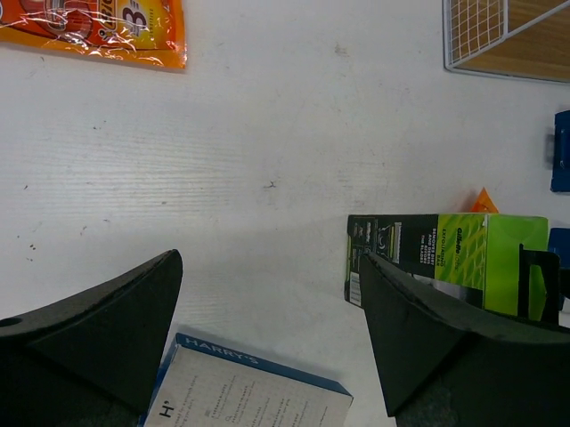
camera range to the black-and-lime-green box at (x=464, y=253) (mm): 234
the black-and-lime-green box side relative to gripper (left/right): right
